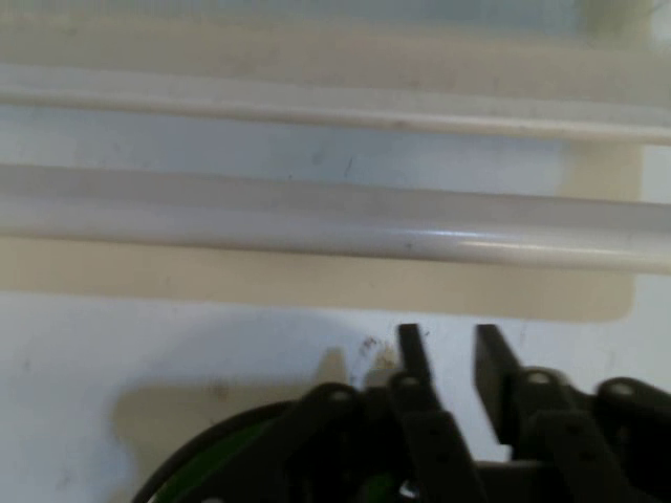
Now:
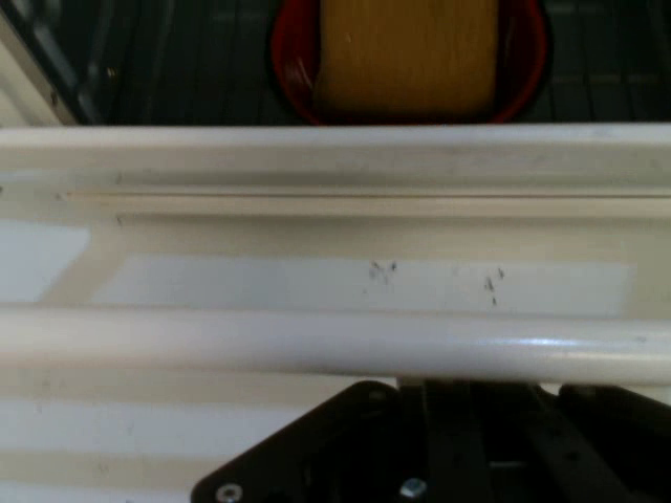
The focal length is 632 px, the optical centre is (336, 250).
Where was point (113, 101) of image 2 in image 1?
out of view
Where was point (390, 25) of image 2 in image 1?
out of view
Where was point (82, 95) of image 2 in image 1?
out of view
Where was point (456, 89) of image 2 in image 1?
out of view
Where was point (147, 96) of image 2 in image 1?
out of view
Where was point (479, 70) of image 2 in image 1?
out of view
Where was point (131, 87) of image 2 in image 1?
out of view
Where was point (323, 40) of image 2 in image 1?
out of view
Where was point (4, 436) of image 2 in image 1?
out of view
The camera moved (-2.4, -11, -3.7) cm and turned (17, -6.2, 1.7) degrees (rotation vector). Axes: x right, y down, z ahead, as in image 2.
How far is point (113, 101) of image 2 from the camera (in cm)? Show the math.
Match in image 1: out of view, so can't triangulate
Depth by eye ≈ 42.9 cm
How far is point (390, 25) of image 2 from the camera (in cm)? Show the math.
Match in image 1: out of view, so can't triangulate
Depth by eye ≈ 36.5 cm
